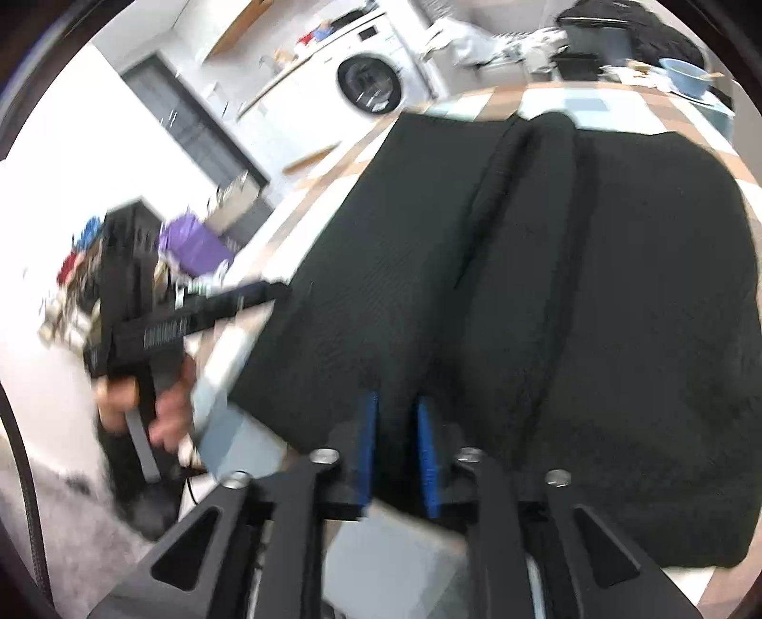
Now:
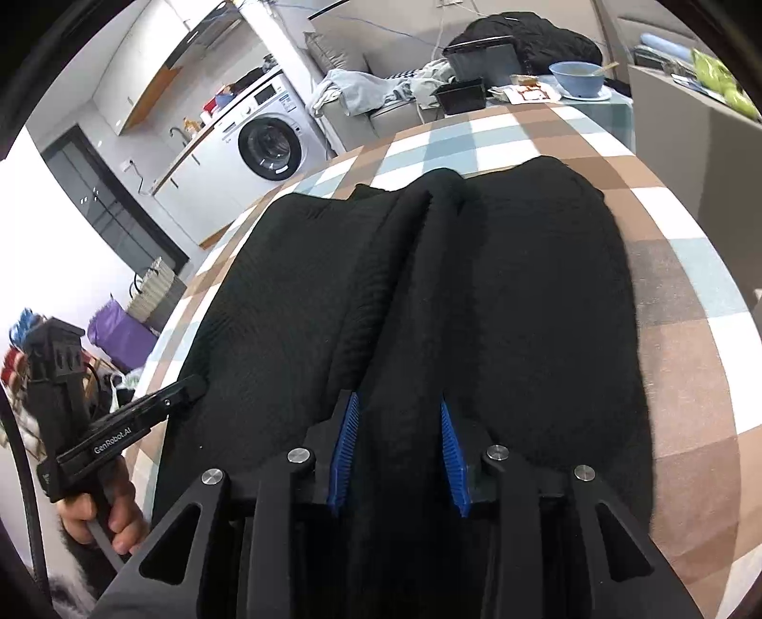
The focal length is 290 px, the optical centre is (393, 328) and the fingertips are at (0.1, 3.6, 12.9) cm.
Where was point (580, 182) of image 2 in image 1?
[713, 161]
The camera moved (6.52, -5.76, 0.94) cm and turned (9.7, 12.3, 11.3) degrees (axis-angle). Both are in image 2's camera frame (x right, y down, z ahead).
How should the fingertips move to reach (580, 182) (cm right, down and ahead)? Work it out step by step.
In image 1: (713, 161)
Lens distortion: too large to triangulate
Estimated depth: about 17.4 cm
Right of the camera: about 14.8 cm
Down from the camera: about -11.6 cm
From the fingertips = (right, down, depth) - fingertips = (14.8, -11.6, 17.4) - (0.1, 3.6, 12.9) = (14.7, -15.2, 4.5) cm
Is that point where the fingertips would close? no
